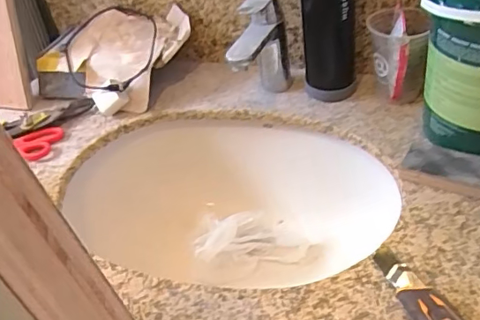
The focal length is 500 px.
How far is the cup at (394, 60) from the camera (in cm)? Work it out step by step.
Endpoints: (397, 5), (397, 102)
Actual span ≈ 14.3 cm
Span in pixels = 102 − 5 = 97 px
Distance from the camera = focal length × actual span / span in pixels = 500 × 14.3 / 97 = 73.7 cm
